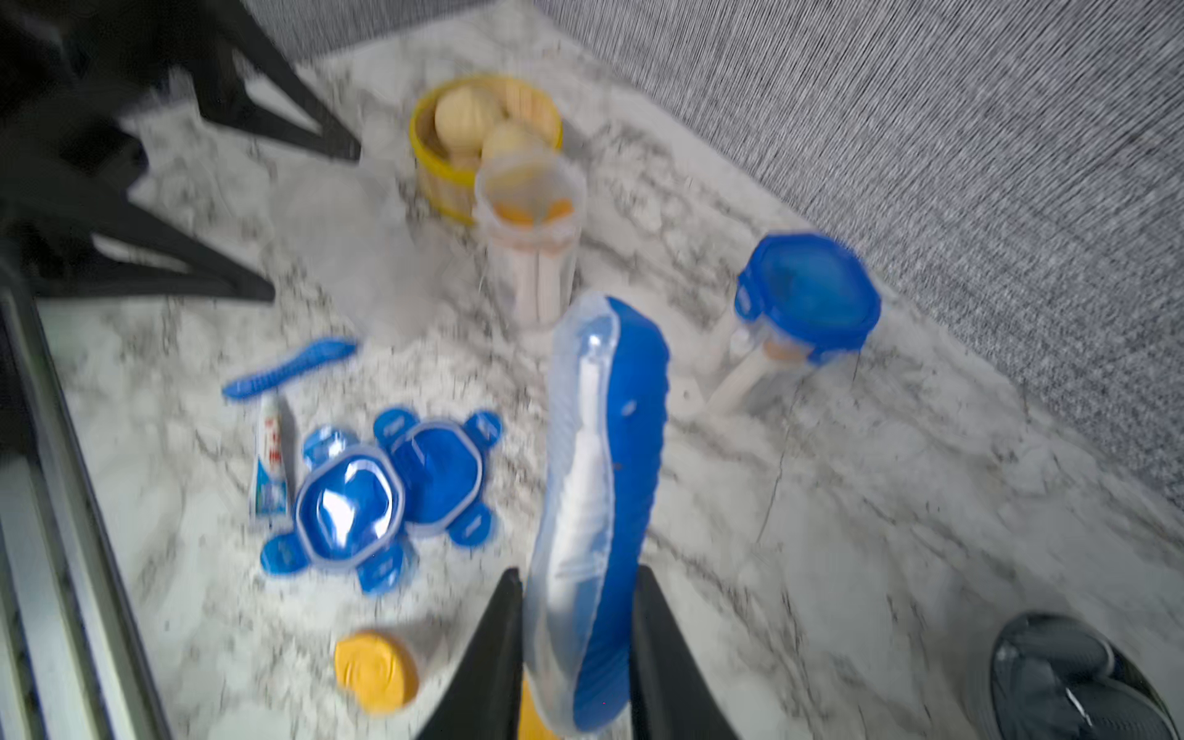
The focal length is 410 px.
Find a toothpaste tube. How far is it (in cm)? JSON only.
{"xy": [269, 491], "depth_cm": 31.2}
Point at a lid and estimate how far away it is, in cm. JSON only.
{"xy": [803, 281], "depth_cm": 28.6}
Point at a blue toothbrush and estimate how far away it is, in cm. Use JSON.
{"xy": [327, 350], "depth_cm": 37.1}
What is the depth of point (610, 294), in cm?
44.4
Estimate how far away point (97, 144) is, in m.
0.162
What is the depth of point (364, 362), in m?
0.383
